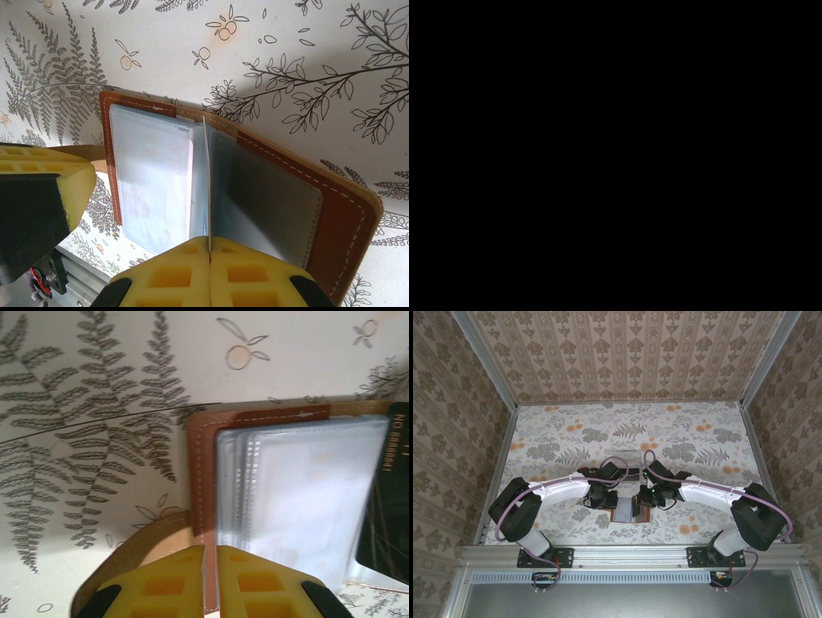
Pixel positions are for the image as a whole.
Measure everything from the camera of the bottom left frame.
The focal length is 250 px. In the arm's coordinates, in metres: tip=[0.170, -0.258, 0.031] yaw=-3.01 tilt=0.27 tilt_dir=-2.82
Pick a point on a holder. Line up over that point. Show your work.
Holder: pixel (199, 471)
Spot straight below the gripper: (203, 535)
Gap right in the image ≈ -0.001 m
Gap up in the image ≈ 0.028 m
Image right, in the arm's axes = (cos(yaw), sin(yaw)) = (cos(-3.01), sin(-3.01)) = (-0.991, -0.131)
Image up, in the arm's axes = (-sin(yaw), cos(yaw)) = (0.131, -0.991)
Move = gap right × image right + gap up × image up = -0.001 × (-0.991, -0.131) + 0.028 × (0.131, -0.991) = (0.005, -0.028) m
Goal = tip + move = (0.170, -0.258) + (0.005, -0.028) = (0.175, -0.286) m
Distance to move = √(0.005² + (-0.028)²) = 0.028 m
Lined up before the move (within 0.02 m)? 0.028 ≥ 0.02, so no
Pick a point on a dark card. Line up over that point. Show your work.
Dark card: pixel (387, 503)
Spot straight below the gripper: (203, 535)
Gap right in the image ≈ 0.083 m
Gap up in the image ≈ 0.006 m
Image right, in the arm's axes = (cos(yaw), sin(yaw)) = (cos(-3.01), sin(-3.01)) = (-0.991, -0.131)
Image up, in the arm's axes = (-sin(yaw), cos(yaw)) = (0.131, -0.991)
Move = gap right × image right + gap up × image up = 0.083 × (-0.991, -0.131) + 0.006 × (0.131, -0.991) = (-0.081, -0.017) m
Goal = tip + move = (0.170, -0.258) + (-0.081, -0.017) = (0.089, -0.275) m
Distance to move = √((-0.081)² + (-0.017)²) = 0.083 m
Lined up before the move (within 0.02 m)? 0.083 ≥ 0.02, so no
